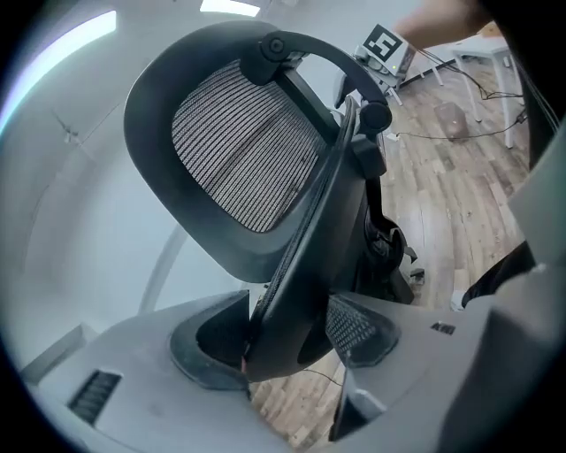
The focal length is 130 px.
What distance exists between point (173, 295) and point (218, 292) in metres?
0.555

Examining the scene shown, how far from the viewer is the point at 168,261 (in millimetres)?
1218

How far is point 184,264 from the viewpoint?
4.336ft

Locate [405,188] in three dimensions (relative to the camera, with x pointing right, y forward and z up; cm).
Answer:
(110.4, 94.5, 34.4)

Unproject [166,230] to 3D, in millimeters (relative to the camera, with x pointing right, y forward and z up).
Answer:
(-1272, 1180, -51)

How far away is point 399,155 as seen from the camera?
112.4 centimetres

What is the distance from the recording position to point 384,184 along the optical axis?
3.854ft

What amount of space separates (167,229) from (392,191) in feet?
7.669

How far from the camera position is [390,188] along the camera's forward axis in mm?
1091

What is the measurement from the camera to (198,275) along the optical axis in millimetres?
1402

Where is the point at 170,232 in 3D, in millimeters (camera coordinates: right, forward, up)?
(-1239, 1201, -70)

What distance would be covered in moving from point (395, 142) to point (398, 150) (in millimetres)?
216

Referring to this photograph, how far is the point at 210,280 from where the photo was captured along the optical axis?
147.9 cm

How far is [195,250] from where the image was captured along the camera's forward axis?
1414 millimetres

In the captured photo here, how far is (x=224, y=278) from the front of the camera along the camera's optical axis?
1.576 metres
